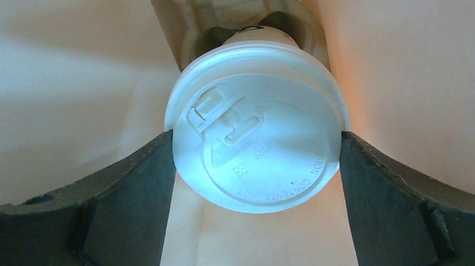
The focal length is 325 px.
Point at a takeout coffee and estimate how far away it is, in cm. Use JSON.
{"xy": [258, 131], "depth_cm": 13.4}
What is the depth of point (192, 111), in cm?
13.1
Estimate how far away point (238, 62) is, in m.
0.130
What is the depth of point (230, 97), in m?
0.130
